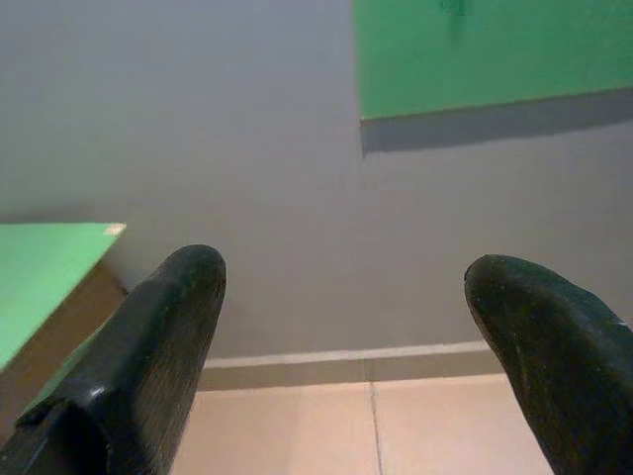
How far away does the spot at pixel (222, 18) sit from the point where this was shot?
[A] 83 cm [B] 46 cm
B
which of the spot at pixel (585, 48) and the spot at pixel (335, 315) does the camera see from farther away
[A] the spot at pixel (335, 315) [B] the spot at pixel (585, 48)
A
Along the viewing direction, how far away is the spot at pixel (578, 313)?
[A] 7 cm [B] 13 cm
A
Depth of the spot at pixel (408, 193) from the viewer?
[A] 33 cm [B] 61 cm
B
